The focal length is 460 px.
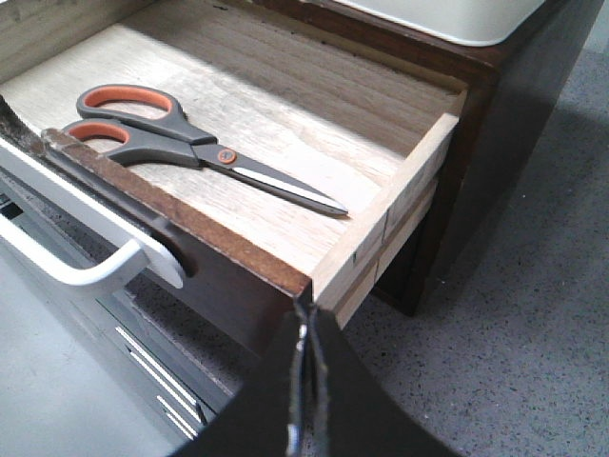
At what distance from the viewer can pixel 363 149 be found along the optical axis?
28.4 cm

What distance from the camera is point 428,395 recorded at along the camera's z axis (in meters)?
0.308

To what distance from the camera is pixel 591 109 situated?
20.59 inches

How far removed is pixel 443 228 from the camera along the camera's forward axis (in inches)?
10.53

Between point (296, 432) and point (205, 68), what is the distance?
325 mm

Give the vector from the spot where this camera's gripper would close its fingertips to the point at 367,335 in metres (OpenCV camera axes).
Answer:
(0.042, 0.052, 0.217)

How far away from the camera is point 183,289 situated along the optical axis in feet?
0.694

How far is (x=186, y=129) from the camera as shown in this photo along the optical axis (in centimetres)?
28.9

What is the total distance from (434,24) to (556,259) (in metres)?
0.260

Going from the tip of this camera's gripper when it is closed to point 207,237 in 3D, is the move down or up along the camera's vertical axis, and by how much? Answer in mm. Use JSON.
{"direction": "up", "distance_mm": 25}

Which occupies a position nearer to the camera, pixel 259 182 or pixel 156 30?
pixel 259 182

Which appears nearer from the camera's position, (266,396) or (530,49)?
(266,396)

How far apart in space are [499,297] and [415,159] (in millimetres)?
199

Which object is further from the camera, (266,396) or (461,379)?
(461,379)

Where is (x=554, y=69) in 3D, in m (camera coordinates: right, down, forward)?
(0.162, -0.099, 0.310)

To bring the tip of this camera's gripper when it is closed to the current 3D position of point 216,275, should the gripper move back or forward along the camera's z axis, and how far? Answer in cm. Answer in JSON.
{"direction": "forward", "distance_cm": 5.9}

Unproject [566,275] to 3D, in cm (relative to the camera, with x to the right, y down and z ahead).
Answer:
(20.5, 4.5, 37.3)

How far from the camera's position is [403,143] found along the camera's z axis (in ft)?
0.933

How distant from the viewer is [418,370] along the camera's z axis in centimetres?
31.9

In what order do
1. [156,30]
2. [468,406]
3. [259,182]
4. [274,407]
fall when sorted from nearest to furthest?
1. [274,407]
2. [259,182]
3. [468,406]
4. [156,30]

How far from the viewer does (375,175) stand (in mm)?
269

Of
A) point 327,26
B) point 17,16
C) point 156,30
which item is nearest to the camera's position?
point 327,26

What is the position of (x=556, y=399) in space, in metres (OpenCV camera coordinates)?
(0.162, 0.118, 0.307)

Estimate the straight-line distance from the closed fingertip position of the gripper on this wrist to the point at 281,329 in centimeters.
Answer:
1.8

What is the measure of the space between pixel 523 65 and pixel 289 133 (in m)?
0.137

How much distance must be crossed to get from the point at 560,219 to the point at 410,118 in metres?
0.204

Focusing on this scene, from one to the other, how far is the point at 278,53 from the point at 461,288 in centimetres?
22.9
